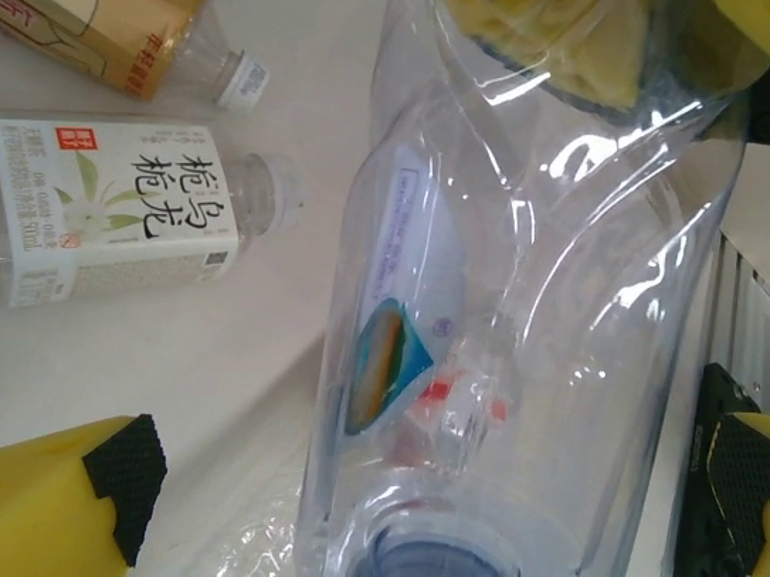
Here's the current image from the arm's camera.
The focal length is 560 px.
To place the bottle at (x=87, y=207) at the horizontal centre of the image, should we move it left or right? right
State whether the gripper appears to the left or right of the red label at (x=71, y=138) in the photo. right
